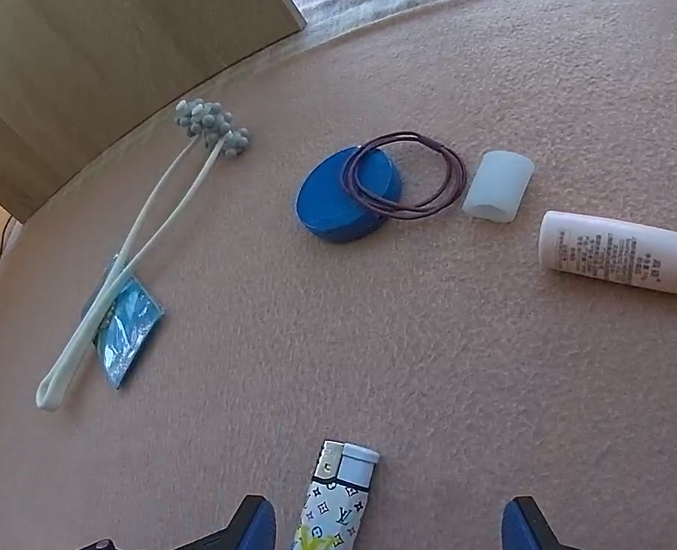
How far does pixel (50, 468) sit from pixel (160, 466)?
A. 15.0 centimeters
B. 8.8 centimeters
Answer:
A
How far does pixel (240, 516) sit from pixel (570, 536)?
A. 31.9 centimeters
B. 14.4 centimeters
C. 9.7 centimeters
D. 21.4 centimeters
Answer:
C
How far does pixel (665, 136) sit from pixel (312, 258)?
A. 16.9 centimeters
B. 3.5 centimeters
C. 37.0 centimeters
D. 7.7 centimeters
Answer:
A
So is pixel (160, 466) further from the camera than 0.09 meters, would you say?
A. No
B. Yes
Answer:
B
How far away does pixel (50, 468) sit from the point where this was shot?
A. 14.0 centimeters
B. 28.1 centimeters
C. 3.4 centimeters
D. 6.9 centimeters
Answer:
B
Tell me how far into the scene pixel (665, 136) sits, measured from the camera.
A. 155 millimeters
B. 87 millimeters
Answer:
A
